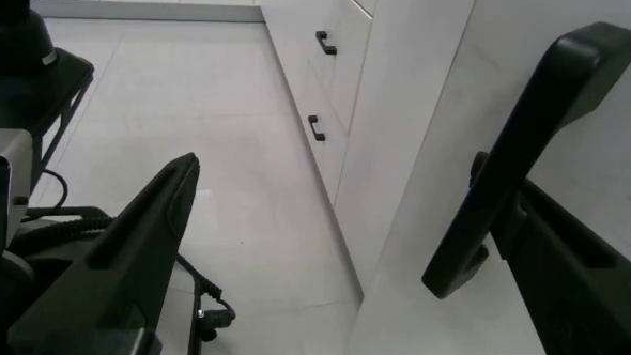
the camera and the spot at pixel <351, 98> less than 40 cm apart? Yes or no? no
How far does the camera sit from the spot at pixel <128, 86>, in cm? 135 cm
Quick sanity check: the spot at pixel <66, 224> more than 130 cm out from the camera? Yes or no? no
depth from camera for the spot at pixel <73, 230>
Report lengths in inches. 22 in
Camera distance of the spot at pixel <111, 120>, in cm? 118 cm
